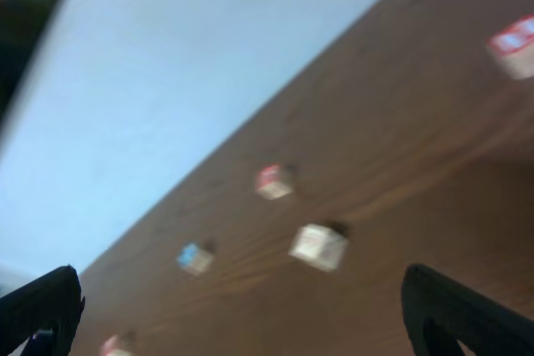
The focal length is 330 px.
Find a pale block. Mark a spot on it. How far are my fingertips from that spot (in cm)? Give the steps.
Where the fingertips would meet: pixel (235, 292), depth ≈ 9.5 cm
Pale block: pixel (318, 244), depth ≈ 30.0 cm
Forward = object depth - fingertip depth = 30.0 - 9.5 = 20.5 cm
Right of the fingertips ≈ 7.5 cm
Down from the fingertips ≈ 3.3 cm
Distance = sqrt(forward^2 + right^2 + down^2) = sqrt(20.5^2 + 7.5^2 + 3.3^2) = 22.1 cm
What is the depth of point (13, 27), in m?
0.580
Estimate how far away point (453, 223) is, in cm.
24.1
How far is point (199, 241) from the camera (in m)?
0.527
